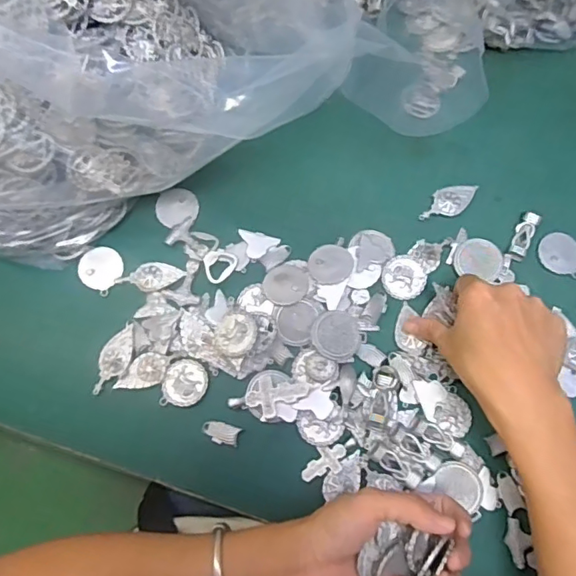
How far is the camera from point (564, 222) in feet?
1.535

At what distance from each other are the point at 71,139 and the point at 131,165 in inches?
1.80

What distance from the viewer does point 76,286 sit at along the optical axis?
0.452 metres

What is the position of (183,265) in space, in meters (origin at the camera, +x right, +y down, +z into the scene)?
(-0.091, -0.020, 0.459)

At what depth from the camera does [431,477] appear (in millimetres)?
409

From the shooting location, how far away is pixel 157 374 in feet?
1.410

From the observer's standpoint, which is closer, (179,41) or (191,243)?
(179,41)

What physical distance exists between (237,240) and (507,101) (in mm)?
284

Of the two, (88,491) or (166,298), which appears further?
(88,491)

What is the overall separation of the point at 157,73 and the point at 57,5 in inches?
3.06

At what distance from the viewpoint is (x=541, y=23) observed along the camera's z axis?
0.499 meters

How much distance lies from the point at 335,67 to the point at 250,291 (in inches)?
8.66

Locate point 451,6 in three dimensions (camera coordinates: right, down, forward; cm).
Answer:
(15.6, -26.8, 50.3)

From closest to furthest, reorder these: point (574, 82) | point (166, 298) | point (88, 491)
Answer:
point (166, 298), point (574, 82), point (88, 491)

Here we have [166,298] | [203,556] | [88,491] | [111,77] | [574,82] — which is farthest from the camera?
[88,491]

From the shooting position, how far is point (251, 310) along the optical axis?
440 millimetres

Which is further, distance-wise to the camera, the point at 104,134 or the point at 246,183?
the point at 246,183

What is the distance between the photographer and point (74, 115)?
1.268 feet

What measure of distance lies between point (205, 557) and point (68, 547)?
0.296ft

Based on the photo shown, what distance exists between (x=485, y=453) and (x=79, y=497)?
91.5 cm

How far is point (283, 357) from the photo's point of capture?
1.412 feet

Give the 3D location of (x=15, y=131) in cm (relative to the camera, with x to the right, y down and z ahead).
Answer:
(-19.0, -10.9, 36.8)

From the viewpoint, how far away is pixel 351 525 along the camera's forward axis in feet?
1.122
